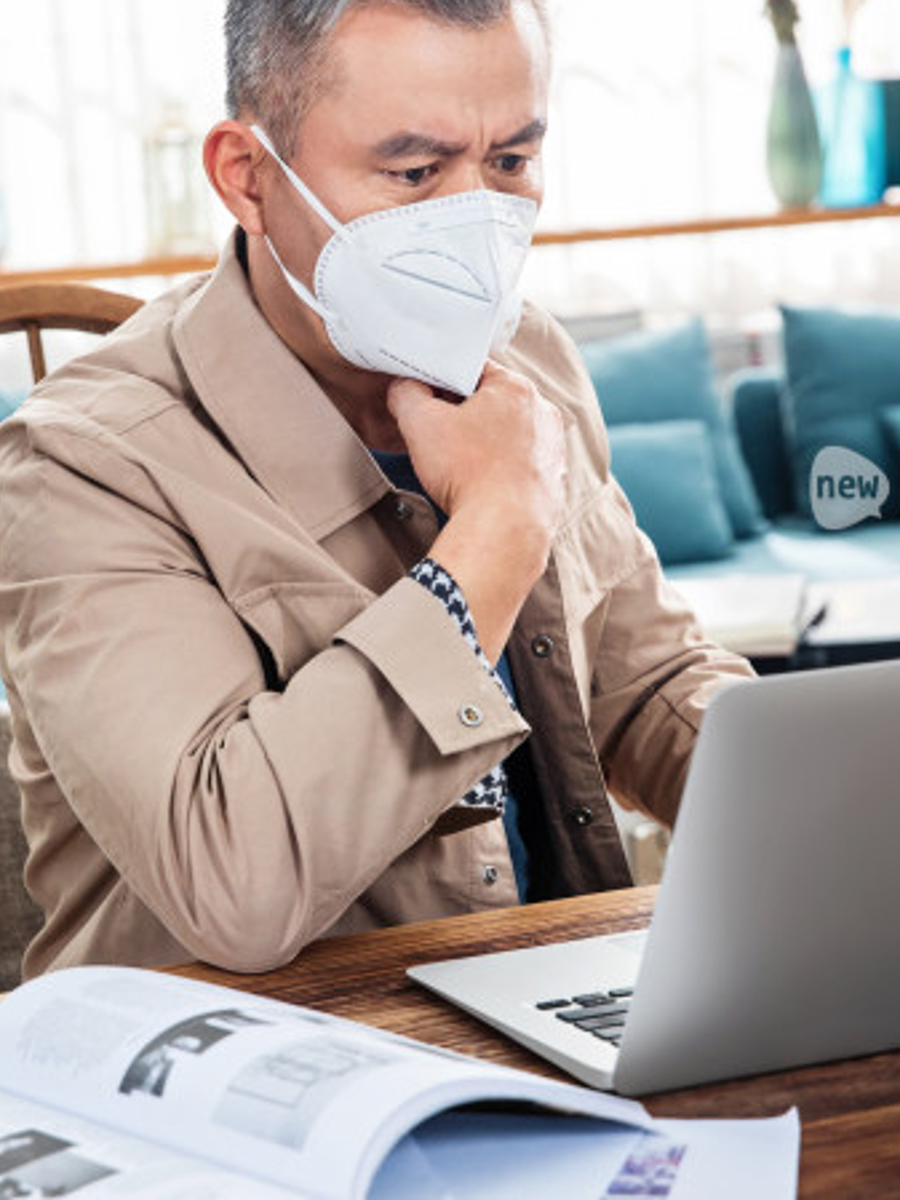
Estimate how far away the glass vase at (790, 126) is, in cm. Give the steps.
Edges: (790, 41), (796, 210)
Physical span ≈ 36.2 cm
Span in the image = √((796 - 790)² + (210 - 41)²) = 169 px
Focal length ≈ 2190 px
Distance from the camera = focal length · physical span / span in the image = 2190 · 36.2 / 169 = 469.1 cm
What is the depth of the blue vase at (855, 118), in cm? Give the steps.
Edges: (847, 47), (852, 207)
Physical span ≈ 34.3 cm
Span in the image = √((852 - 847)² + (207 - 47)²) = 160 px
Distance from the camera = focal length · physical span / span in the image = 2190 · 34.3 / 160 = 469.5 cm
